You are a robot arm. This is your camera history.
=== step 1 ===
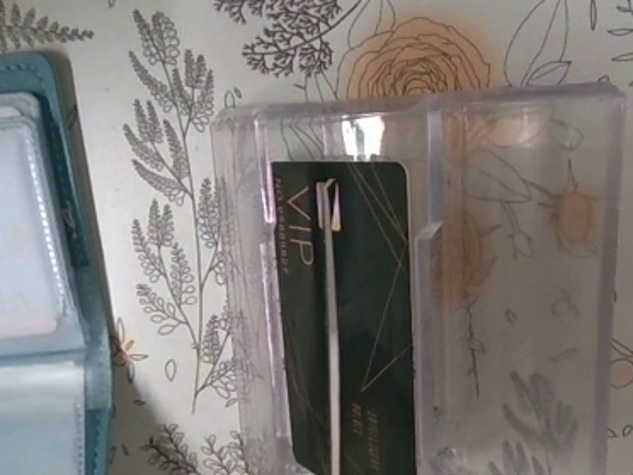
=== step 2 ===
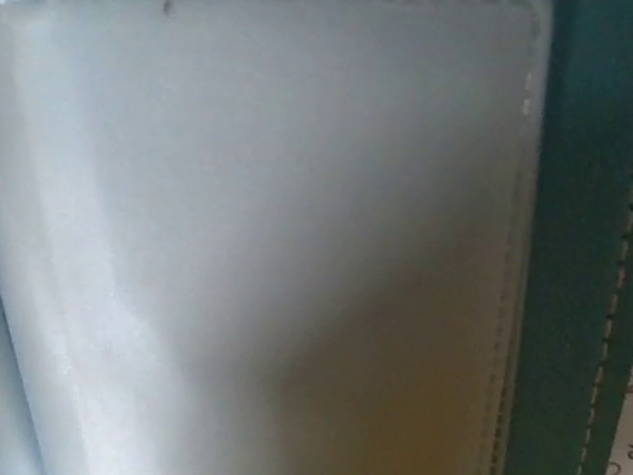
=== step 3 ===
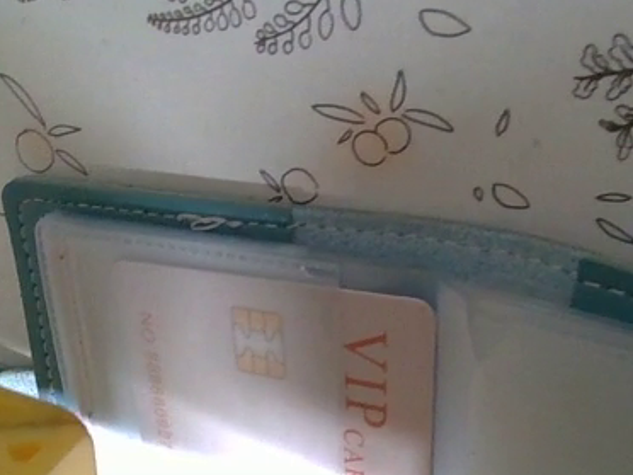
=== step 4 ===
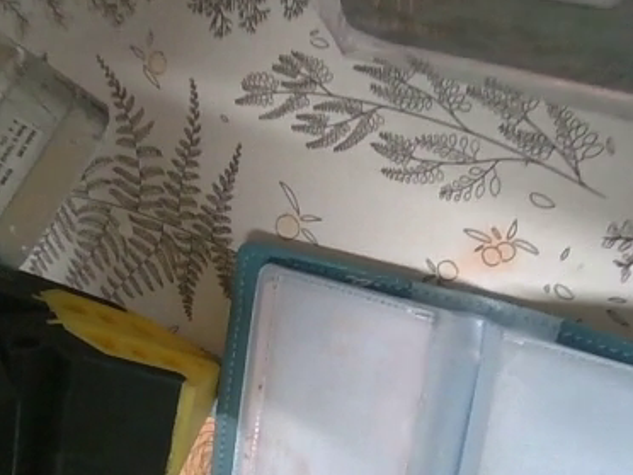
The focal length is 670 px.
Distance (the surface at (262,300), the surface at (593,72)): 112 millimeters
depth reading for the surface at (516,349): 162 millimeters
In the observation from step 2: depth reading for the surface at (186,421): 84 millimeters
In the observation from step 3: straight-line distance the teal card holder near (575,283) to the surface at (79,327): 84 millimeters
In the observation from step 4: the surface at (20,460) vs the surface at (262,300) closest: The surface at (20,460)
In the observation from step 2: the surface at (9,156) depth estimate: 75 millimeters
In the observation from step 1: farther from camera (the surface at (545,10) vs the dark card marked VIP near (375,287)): The surface at (545,10)
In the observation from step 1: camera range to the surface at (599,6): 174 millimeters
